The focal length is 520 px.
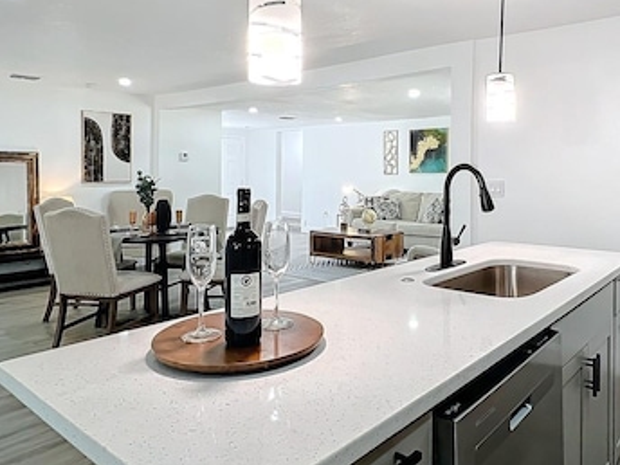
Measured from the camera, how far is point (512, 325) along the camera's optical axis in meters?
1.32

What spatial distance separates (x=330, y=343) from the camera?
130 centimetres

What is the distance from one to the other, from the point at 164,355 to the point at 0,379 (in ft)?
1.09

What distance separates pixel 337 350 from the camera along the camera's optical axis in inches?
49.1

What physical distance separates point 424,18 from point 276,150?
8558 millimetres

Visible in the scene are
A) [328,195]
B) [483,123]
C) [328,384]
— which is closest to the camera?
[328,384]

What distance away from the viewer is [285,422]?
2.98 feet

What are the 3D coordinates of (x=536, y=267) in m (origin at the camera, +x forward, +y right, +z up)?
(2.20, 1.00, -0.15)

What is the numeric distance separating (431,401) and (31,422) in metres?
2.63

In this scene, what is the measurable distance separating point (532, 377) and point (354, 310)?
536 millimetres

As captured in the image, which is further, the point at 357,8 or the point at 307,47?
the point at 307,47

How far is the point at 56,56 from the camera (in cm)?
481

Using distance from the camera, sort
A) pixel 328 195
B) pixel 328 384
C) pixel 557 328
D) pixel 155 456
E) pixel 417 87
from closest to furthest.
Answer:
1. pixel 155 456
2. pixel 328 384
3. pixel 557 328
4. pixel 417 87
5. pixel 328 195

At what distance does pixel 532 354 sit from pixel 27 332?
4.25 metres

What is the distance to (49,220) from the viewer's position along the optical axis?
4.02m

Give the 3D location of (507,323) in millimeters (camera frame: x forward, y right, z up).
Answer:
(1342, 524, -237)

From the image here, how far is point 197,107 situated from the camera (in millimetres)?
6960

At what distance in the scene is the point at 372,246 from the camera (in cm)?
674

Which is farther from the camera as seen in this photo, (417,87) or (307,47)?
(417,87)

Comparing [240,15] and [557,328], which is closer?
[557,328]

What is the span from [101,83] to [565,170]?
5205mm

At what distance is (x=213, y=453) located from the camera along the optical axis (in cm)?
84

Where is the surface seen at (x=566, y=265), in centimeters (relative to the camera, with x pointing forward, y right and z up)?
(211, 110, -14)
